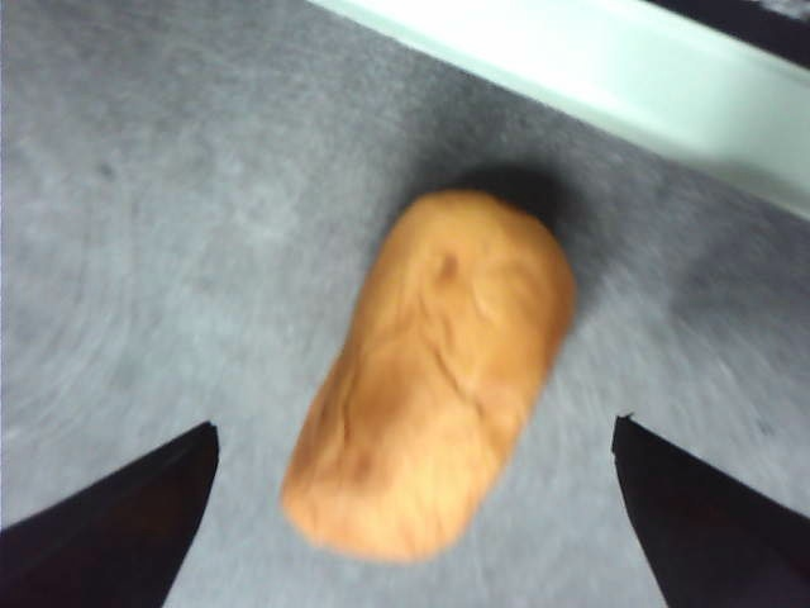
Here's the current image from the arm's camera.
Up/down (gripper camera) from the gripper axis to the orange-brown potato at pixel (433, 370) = up
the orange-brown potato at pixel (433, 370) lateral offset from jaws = right 3 millimetres
